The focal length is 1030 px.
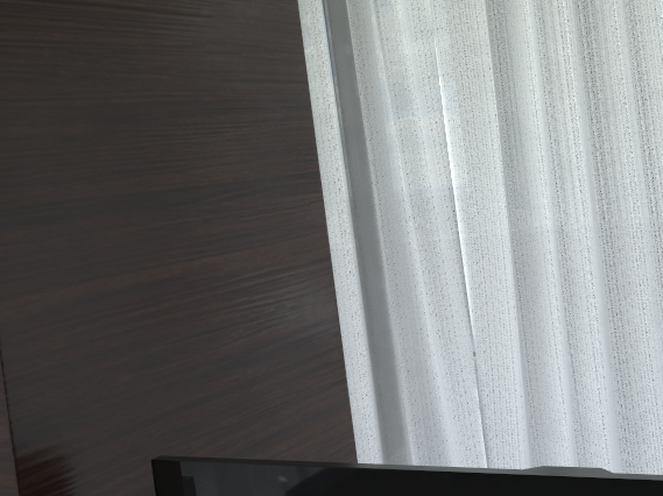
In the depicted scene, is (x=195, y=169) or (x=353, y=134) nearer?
(x=195, y=169)

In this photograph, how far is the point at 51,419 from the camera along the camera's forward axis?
4.85ft

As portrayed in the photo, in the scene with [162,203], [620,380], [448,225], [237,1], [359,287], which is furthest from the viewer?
[359,287]

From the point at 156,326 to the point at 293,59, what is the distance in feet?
2.07

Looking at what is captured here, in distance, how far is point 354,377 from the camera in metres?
2.96

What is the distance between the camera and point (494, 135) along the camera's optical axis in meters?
2.65

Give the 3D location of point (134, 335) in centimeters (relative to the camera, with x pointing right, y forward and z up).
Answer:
(-30, 162, -13)

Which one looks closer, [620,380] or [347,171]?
[620,380]

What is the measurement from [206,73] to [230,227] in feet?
0.89

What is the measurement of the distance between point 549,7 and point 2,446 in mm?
1672

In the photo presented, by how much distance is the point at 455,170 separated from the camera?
8.79 feet

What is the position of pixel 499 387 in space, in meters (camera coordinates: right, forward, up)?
(0.44, 2.70, -0.36)

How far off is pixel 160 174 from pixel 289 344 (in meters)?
0.44

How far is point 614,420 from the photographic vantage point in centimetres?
251

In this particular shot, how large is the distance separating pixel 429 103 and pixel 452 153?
146mm

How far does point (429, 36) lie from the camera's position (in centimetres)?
267

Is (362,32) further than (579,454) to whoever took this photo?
Yes

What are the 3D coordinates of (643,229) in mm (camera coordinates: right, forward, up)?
(754, 2441, 43)

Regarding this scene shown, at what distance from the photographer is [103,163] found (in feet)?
5.19

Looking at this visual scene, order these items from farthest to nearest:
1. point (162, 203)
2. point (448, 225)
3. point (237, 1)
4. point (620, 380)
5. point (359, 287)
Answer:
1. point (359, 287)
2. point (448, 225)
3. point (620, 380)
4. point (237, 1)
5. point (162, 203)

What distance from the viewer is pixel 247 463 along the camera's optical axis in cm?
140

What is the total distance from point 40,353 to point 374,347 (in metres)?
1.51

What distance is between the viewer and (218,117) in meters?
1.81
